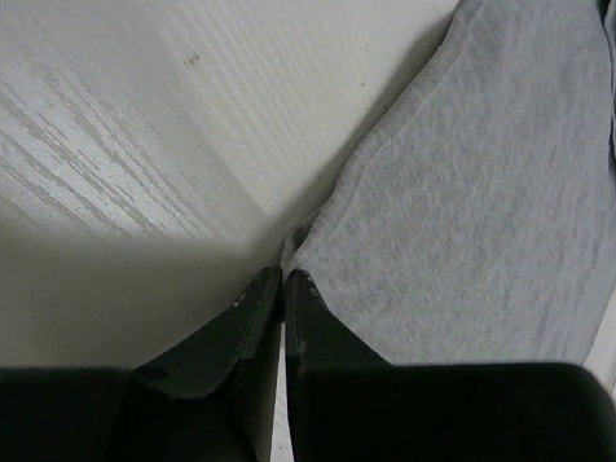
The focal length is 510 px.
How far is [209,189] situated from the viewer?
0.129m

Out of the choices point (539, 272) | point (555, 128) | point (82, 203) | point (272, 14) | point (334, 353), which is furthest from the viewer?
point (539, 272)

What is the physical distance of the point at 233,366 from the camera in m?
0.077

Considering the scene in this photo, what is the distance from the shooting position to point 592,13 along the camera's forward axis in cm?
30.7

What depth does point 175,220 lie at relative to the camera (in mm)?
123

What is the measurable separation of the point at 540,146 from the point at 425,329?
5.30 inches

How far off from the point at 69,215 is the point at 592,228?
0.405 metres

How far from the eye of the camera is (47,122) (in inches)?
3.81

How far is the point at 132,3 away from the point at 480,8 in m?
0.154

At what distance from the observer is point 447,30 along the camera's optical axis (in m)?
0.196

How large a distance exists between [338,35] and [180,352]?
0.355 ft

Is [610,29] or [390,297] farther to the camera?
[610,29]

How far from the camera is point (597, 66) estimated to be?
330mm

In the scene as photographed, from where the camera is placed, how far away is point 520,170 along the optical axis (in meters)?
0.271

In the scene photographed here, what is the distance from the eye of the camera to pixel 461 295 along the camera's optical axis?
0.245 meters

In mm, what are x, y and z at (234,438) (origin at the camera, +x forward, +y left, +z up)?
(63, 9, -26)

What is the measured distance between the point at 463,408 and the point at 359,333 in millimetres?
155

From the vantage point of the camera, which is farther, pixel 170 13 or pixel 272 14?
pixel 272 14

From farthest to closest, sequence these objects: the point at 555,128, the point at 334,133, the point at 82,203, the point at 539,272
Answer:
1. the point at 539,272
2. the point at 555,128
3. the point at 334,133
4. the point at 82,203

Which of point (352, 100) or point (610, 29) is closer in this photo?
point (352, 100)

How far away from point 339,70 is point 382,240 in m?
0.063

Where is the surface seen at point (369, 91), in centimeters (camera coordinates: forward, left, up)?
(16.8, -2.0, 4.7)

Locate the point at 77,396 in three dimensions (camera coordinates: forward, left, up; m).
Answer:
(0.032, 0.015, -0.011)
